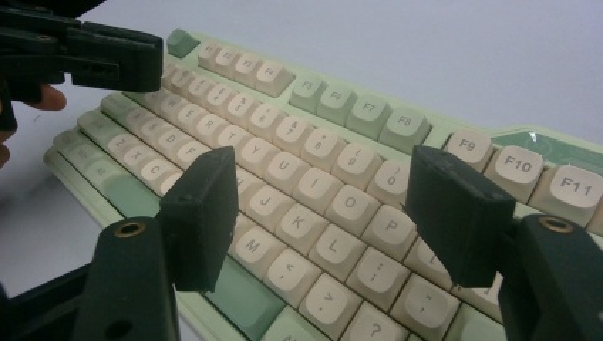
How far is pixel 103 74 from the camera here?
0.156 meters

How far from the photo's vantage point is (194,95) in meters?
0.191

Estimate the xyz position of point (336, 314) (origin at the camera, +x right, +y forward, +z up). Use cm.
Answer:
(1.2, 10.8, -5.1)

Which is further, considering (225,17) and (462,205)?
(225,17)

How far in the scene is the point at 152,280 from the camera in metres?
0.055

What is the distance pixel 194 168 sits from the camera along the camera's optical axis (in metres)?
0.085

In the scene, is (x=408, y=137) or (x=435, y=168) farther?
(x=408, y=137)

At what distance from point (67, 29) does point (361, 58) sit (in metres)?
0.182

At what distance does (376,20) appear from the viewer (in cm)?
25.9

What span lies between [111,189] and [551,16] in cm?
31.0

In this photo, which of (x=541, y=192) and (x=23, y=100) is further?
(x=23, y=100)

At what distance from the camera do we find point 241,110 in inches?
6.78

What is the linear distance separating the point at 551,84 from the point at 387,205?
0.146 metres

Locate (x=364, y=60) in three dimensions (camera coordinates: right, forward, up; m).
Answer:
(0.048, 0.232, 0.083)

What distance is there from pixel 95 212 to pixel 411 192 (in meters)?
0.165

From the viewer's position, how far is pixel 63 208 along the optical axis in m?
0.201

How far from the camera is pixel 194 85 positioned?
19.4 cm
